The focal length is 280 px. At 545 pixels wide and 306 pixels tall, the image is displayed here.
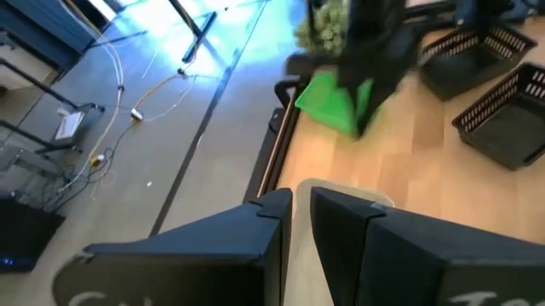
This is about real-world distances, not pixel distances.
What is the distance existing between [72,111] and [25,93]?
1.442 metres

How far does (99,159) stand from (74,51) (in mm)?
2042

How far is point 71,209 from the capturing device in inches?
81.75

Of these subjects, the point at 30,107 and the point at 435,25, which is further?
the point at 30,107

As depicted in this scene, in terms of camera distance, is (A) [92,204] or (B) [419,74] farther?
(A) [92,204]

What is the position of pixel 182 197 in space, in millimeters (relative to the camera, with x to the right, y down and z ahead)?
(-565, 260, 1689)

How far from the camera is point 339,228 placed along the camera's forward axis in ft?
0.252

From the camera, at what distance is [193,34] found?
2648 mm

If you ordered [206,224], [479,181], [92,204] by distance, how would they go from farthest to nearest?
[92,204] → [479,181] → [206,224]

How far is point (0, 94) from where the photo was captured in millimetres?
3610

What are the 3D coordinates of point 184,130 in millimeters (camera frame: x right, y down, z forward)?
(-667, -183, 2030)

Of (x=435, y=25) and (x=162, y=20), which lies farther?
(x=162, y=20)

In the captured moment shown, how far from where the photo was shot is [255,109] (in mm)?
1841

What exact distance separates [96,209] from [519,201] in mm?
2280

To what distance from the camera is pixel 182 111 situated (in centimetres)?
216.3

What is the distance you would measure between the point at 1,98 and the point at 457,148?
5.060 meters

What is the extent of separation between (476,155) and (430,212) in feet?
0.407

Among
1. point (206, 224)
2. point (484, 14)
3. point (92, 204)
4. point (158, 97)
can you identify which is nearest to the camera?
point (206, 224)

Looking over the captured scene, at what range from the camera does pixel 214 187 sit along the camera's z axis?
1629 millimetres

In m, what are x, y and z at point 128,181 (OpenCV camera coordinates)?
(-1.061, 0.189, 1.983)

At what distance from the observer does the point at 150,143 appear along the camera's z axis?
211.6 centimetres

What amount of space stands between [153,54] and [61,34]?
135.0 centimetres

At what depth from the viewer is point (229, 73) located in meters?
2.172
